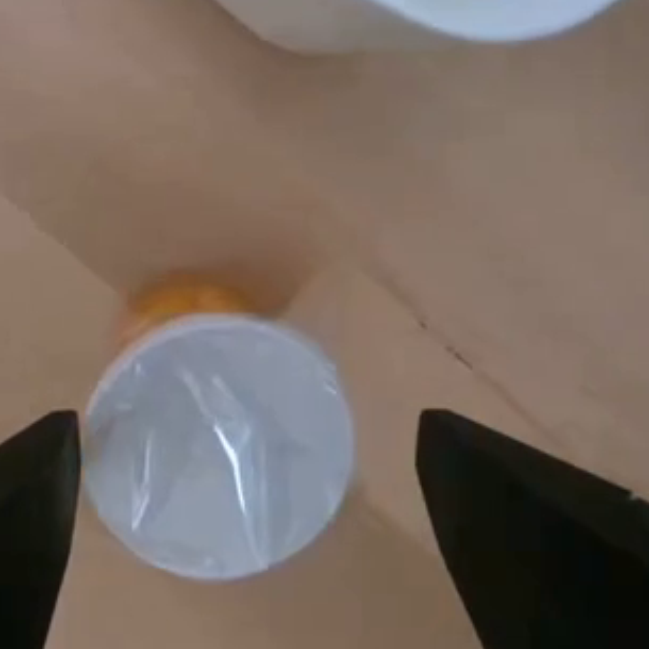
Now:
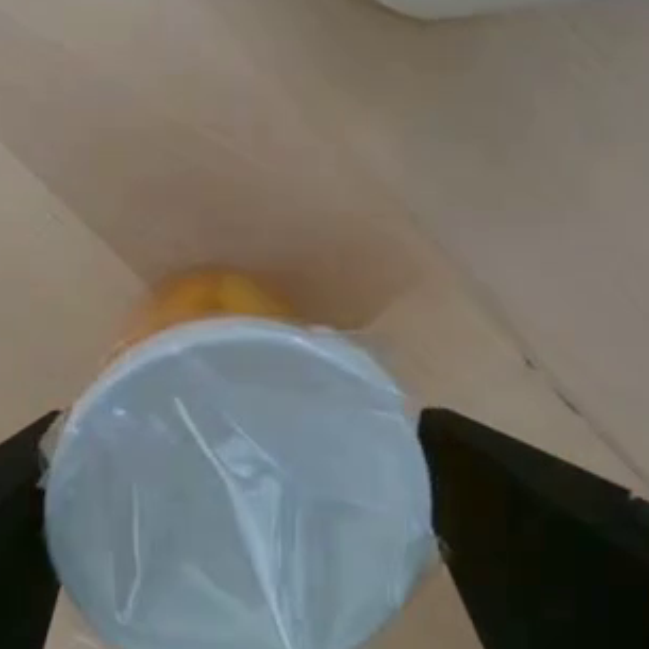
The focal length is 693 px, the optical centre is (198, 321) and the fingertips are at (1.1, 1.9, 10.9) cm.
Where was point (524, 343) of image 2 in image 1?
[419, 310]
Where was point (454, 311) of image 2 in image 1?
[360, 286]
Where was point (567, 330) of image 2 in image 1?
[451, 296]
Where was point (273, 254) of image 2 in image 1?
[212, 251]
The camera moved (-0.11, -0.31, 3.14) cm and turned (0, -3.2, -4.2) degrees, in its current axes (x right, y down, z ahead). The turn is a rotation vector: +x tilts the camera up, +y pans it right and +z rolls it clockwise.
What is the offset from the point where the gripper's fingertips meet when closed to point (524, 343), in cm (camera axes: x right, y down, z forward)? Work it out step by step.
Same point in image 1: (419, 310)
Lens distortion: small
Corrected for the turn = (419, 310) rotated by (0, 3.2, 4.2) degrees = (463, 328)
Disparity in x = 463 - 524 = -61 px
Pixels from centre = 463 - 198 = 265 px
Depth = (focal length * move right - pixels from centre * move ahead) / disparity = (693 * (-0.11) - 265 * 3.14) / (-61) = (-76.23 - 832.1) / (-61) = -908.33 / (-61) = 14.9 cm
Right of the camera = (x - centre x) * depth / focal length = (524 - 198) * 14.9 / 693 = 7.0 cm
Down from the camera = (y - centre y) * depth / focal length = (343 - 321) * 14.9 / 693 = 0.5 cm
From the fingertips = (right, down, depth) - fingertips = (7.0, 0.5, 14.9) - (1.1, 1.9, 10.9) = (5.9, -1.4, 4.0) cm
Is that point where the fingertips would close? no
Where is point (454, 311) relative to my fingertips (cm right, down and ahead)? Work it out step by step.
Same point in image 1: (360, 286)
Lens distortion: small
Corrected for the turn = (360, 286) rotated by (0, 3.2, 4.2) degrees = (404, 299)
Disparity in x = 404 - 454 = -50 px
Pixels from centre = 404 - 198 = 206 px
Depth = (focal length * move right - pixels from centre * move ahead) / disparity = (693 * (-0.11) - 206 * 3.14) / (-50) = (-76.23 - 646.84) / (-50) = -723.07 / (-50) = 14.5 cm
Right of the camera = (x - centre x) * depth / focal length = (454 - 198) * 14.5 / 693 = 5.4 cm
Down from the camera = (y - centre y) * depth / focal length = (311 - 321) * 14.5 / 693 = -0.2 cm
From the fingertips = (right, down, depth) - fingertips = (5.4, -0.2, 14.5) - (1.1, 1.9, 10.9) = (4.3, -2.1, 3.6) cm
Is that point where the fingertips would close? no
